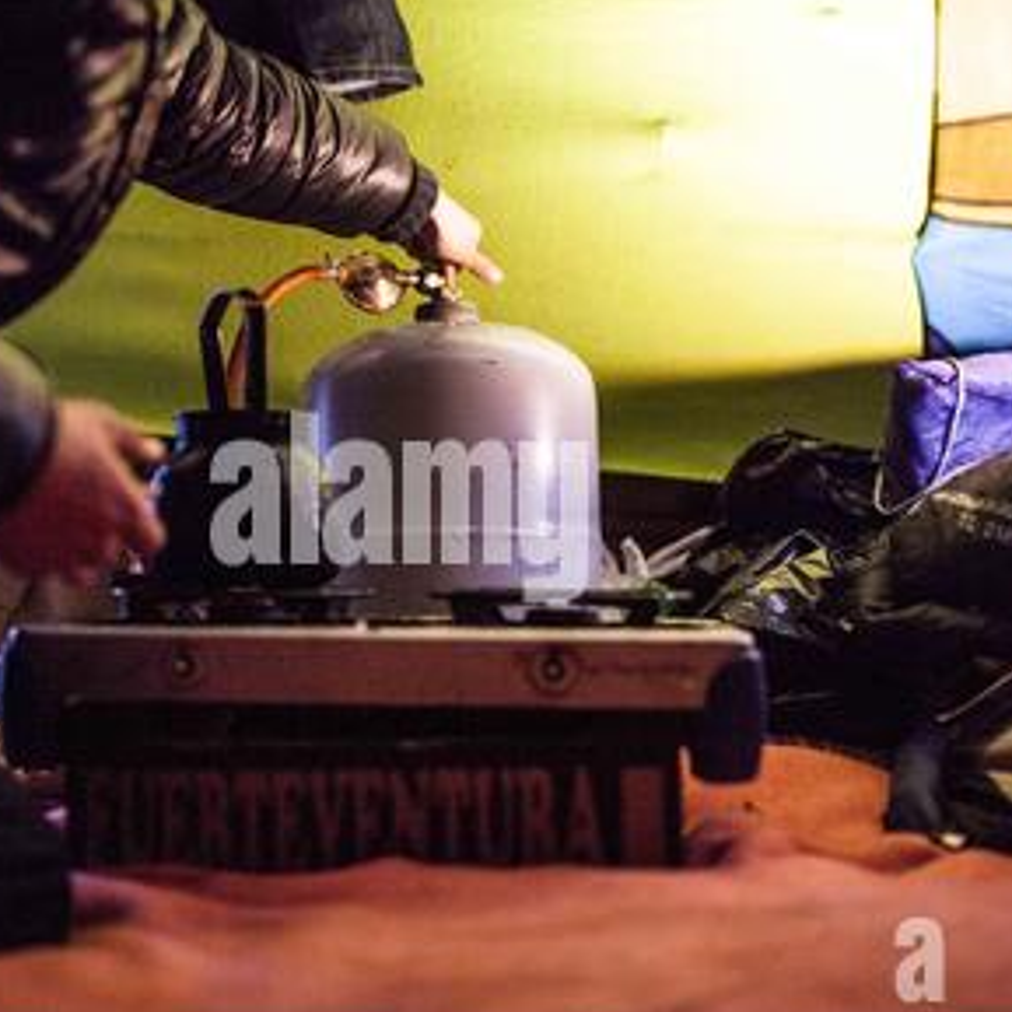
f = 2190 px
range the kettle handle @ (250, 348) to the metal stove body @ (383, 737) ... 1.4 feet
real length of the metal stove body @ (383, 737) ... 1.9 feet
the black kettle @ (264, 453) camera depth ... 6.1 feet
the metal stove body @ (383, 737) depth estimate ... 5.6 feet
